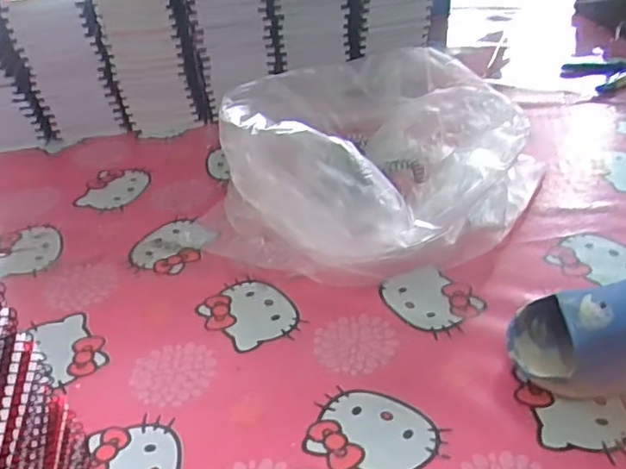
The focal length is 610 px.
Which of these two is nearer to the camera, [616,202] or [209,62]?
[616,202]

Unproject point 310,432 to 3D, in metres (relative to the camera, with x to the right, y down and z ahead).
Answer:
(-0.002, 0.141, 0.433)

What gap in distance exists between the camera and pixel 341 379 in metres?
0.47

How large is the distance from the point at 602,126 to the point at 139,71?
1.915 feet

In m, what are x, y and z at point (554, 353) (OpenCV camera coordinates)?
(0.183, 0.091, 0.459)

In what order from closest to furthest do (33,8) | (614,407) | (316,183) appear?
(614,407), (316,183), (33,8)

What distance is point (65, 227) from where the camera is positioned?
2.132 ft

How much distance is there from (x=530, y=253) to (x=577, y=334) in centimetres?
15.0

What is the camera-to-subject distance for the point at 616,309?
43.2cm

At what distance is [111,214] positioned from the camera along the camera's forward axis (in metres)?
0.66

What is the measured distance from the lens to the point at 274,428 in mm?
439

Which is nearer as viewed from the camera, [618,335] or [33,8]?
[618,335]

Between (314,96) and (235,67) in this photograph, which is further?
(235,67)

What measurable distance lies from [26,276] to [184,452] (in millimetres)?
273

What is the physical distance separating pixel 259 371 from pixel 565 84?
0.89 m

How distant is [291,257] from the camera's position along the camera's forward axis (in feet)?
1.87

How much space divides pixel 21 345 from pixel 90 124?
551mm

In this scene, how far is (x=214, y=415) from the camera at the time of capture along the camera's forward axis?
450mm

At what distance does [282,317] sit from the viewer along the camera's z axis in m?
0.52

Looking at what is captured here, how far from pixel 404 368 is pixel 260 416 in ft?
0.38

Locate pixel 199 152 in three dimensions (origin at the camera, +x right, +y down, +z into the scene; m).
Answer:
(-0.142, -0.103, 0.759)

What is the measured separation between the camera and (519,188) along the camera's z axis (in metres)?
0.62

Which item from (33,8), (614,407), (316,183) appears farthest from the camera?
(33,8)
